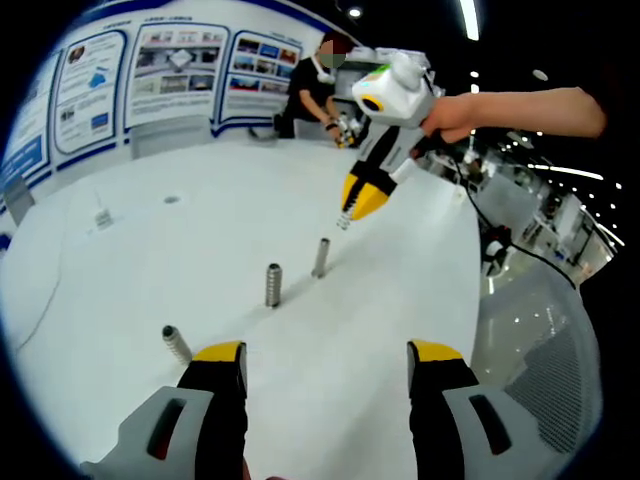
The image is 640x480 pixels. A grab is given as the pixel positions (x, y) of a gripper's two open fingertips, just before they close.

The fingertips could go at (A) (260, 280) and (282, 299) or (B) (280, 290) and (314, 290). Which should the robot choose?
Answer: A

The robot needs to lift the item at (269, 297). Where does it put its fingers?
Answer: [[256, 287], [290, 289]]

